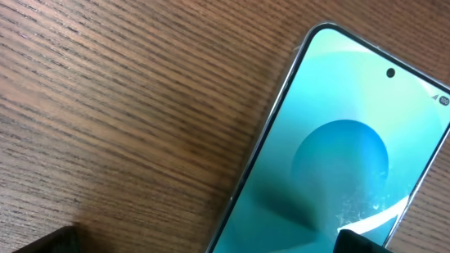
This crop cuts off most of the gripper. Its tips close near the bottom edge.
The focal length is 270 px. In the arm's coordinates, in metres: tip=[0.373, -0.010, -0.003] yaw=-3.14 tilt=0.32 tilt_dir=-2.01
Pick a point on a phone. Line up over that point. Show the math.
Phone: at (363, 115)
Spot straight below the gripper: (204, 228)
Error right in the image ≈ 0.058 m
Error up in the image ≈ 0.046 m
Image right, in the arm's axes = (cos(yaw), sin(yaw)) = (cos(-3.14), sin(-3.14)) = (-1.000, -0.002)
Image up, in the arm's axes = (-sin(yaw), cos(yaw)) = (0.002, -1.000)
Move = error right × image right + error up × image up = 0.058 × (-1.000, -0.002) + 0.046 × (0.002, -1.000) = (-0.058, -0.046) m
New position = tip + move = (0.373, -0.010) + (-0.058, -0.046) = (0.315, -0.056) m
Distance to move = √((-0.058)² + (-0.046)²) = 0.074 m
Lined up before moving (within 0.02 m)? 0.074 ≥ 0.02, so no
